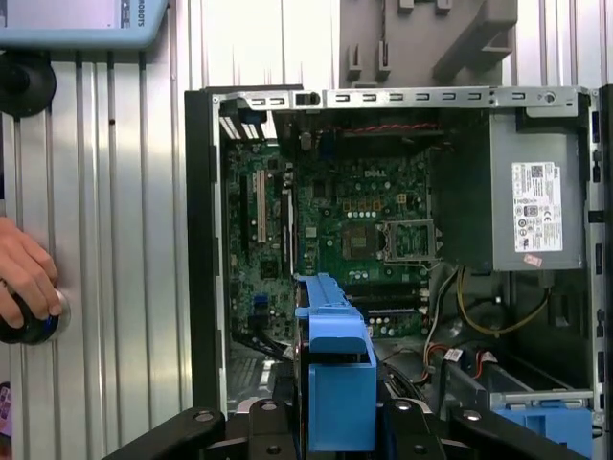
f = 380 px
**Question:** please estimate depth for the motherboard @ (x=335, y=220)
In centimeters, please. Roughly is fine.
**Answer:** 47 centimeters

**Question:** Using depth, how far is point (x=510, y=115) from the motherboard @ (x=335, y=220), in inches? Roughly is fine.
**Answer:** 8 inches

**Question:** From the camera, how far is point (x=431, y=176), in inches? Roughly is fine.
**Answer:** 18 inches

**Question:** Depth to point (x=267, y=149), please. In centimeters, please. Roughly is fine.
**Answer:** 46 centimeters

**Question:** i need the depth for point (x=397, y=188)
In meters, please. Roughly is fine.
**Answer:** 0.47 meters

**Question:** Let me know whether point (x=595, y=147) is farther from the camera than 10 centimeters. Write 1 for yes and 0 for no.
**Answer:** 1

